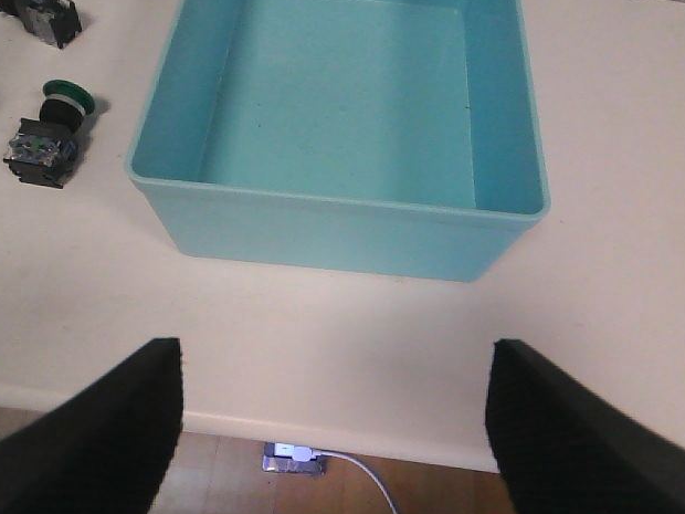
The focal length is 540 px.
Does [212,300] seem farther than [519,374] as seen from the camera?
Yes

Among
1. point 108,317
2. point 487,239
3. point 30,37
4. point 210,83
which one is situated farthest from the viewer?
point 30,37

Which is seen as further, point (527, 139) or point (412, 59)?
point (412, 59)

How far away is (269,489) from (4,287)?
2.538 feet

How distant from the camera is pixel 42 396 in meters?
0.333

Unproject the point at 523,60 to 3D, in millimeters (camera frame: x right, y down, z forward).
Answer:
(120, -131, 364)

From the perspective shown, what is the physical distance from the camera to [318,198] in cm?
29.6

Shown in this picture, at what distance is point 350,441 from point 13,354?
0.217 m

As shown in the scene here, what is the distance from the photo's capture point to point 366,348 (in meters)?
0.364

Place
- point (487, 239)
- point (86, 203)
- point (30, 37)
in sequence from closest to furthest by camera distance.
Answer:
point (487, 239), point (86, 203), point (30, 37)

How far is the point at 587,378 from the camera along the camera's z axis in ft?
1.209

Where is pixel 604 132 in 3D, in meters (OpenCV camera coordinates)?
(0.224, -0.107, 0.471)

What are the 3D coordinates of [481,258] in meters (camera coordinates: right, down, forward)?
(0.089, 0.001, 0.350)

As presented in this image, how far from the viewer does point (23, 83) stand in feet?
1.460

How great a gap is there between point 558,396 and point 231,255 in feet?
1.010

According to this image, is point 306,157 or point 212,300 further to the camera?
point 306,157

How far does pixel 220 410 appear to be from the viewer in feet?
1.104

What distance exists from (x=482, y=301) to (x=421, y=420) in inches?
3.79

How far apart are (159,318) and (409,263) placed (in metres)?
0.170

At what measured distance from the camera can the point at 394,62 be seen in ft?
1.600

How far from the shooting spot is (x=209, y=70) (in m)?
0.429

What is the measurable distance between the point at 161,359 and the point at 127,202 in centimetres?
32.8

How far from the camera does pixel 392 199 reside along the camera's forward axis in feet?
1.372
